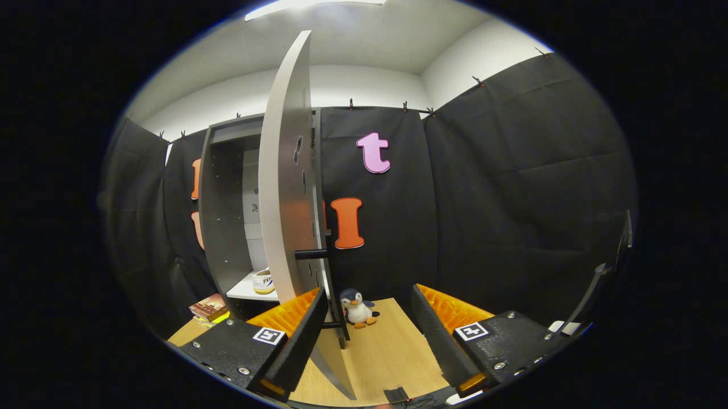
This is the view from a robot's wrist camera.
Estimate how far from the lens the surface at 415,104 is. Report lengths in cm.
Depth: 159.0cm.
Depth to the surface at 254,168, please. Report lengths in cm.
The surface at 254,168 sits about 67.8cm away.
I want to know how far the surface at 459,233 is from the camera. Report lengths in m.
Approximately 0.982m.
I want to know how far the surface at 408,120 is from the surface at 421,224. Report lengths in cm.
That's roughly 80.7cm.
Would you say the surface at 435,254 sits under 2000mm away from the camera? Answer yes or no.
Yes
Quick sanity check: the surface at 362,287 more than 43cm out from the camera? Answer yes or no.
Yes
